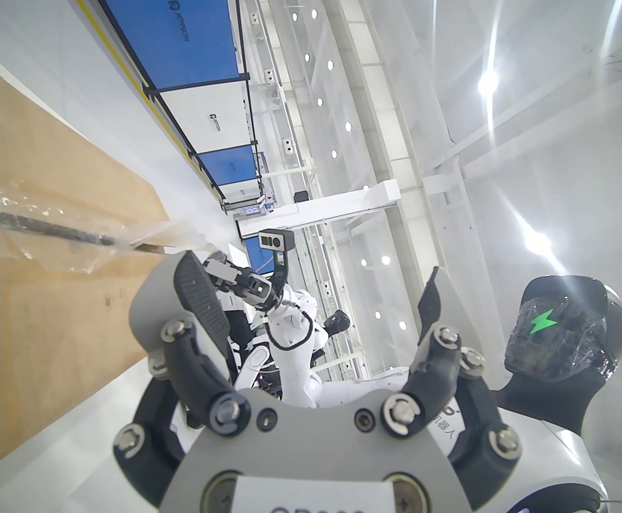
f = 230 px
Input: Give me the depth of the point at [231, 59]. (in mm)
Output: The depth is 2446 mm.
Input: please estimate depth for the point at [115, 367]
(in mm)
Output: Roughly 200 mm from the viewpoint.
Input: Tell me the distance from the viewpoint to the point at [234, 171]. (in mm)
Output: I'd estimate 5015 mm.
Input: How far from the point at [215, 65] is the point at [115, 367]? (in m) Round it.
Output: My estimate is 3.31 m.
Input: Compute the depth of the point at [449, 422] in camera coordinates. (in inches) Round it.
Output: The camera is 14 in from the point at [449, 422].
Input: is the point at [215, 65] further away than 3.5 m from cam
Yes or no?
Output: No.
